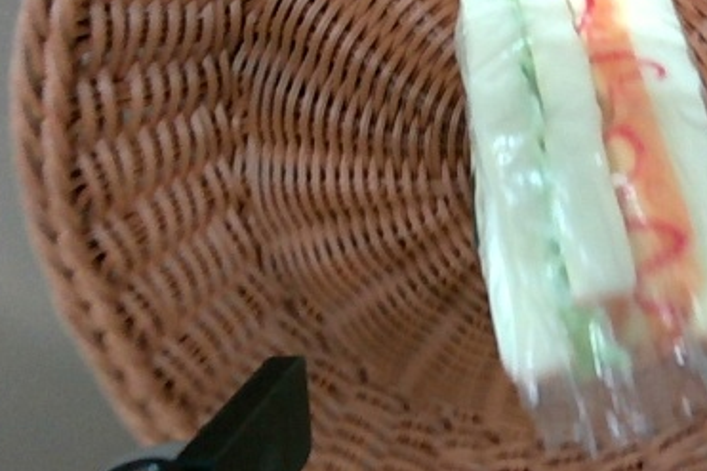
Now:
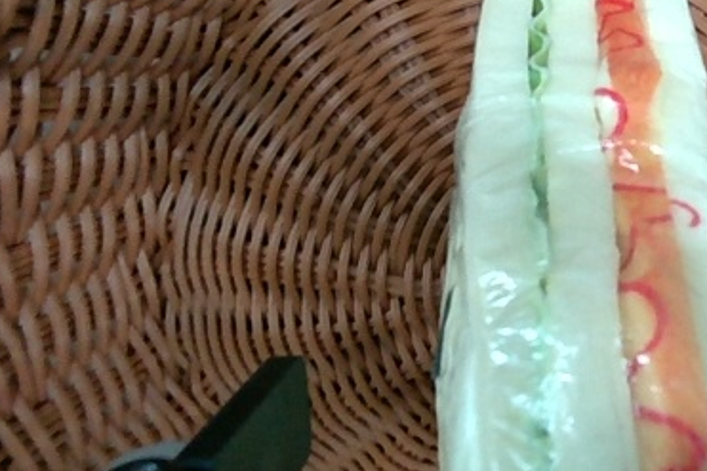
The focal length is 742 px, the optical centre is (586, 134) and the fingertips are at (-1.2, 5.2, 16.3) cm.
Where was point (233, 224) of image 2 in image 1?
[294, 168]
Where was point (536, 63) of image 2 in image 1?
out of view
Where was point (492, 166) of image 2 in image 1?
[486, 60]
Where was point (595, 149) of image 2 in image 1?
[568, 29]
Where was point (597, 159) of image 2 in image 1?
[570, 35]
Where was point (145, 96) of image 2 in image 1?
[196, 77]
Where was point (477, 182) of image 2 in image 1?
[476, 75]
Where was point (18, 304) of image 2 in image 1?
[144, 261]
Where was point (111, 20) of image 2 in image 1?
[151, 16]
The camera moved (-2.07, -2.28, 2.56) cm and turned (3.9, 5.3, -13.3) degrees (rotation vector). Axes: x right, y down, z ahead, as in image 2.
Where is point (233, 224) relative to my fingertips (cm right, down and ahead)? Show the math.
In image 1: (294, 168)
Lens distortion: small
With the camera's turn undone = (294, 168) rotated by (-3.9, -5.3, 13.3) degrees = (205, 141)
Parallax in y = 141 - 224 = -83 px
Pixels from centre = 141 - 134 = 7 px
Depth = (focal length * move down - pixels from centre * move ahead) / parallax = (742 * (-2.28) - 7 * 2.56) / (-83) = (-1691.76 - 17.92) / (-83) = -1709.68 / (-83) = 20.6 cm
Right of the camera = (x - centre x) * depth / focal length = (233 - 586) * 20.6 / 742 = -9.8 cm
Down from the camera = (y - centre y) * depth / focal length = (224 - 134) * 20.6 / 742 = 2.5 cm
From the fingertips = (right, down, depth) - fingertips = (-9.8, 2.5, 20.6) - (-1.2, 5.2, 16.3) = (-8.6, -2.7, 4.3) cm
Between the fingers? no
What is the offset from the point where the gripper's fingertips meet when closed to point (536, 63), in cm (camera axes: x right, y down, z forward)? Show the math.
In image 1: out of view, so can't triangulate
Depth by eye ≈ 16.5 cm
Right of the camera = (x - centre x) * depth / focal length = (536 - 586) * 16.5 / 742 = -1.1 cm
Down from the camera = (y - centre y) * depth / focal length = (63 - 134) * 16.5 / 742 = -1.6 cm
From the fingertips = (right, down, depth) - fingertips = (-1.1, -1.6, 16.5) - (-1.2, 5.2, 16.3) = (0.1, -6.8, 0.2) cm
Between the fingers? no
